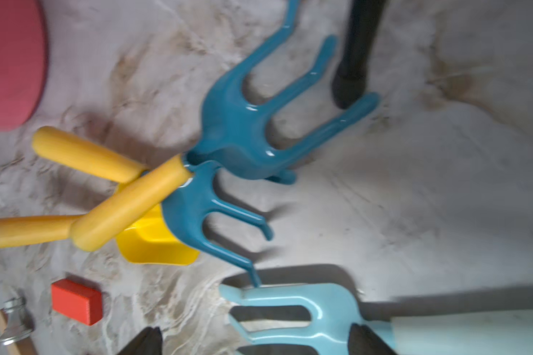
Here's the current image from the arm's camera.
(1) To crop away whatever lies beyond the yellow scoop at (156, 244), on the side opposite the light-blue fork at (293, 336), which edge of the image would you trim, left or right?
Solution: Left.
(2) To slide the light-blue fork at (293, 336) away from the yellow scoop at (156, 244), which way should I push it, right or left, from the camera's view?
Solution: Right.
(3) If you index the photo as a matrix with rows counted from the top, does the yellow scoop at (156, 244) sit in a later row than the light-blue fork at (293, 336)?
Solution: No.
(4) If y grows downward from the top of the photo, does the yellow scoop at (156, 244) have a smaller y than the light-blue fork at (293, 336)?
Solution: Yes.
